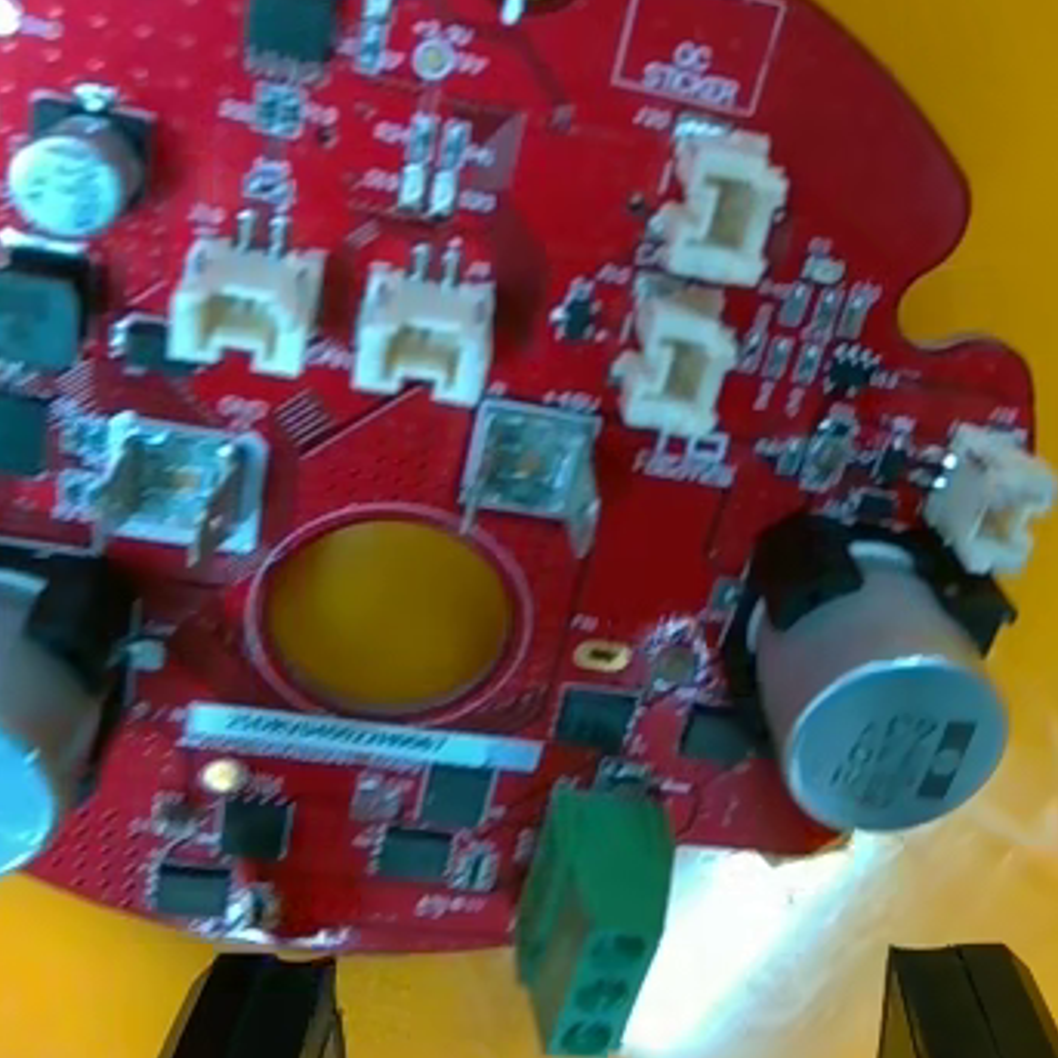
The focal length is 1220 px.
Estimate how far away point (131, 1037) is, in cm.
11.1
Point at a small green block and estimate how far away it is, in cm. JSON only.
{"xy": [593, 945], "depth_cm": 9.3}
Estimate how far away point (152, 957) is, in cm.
10.9
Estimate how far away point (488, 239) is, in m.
0.08
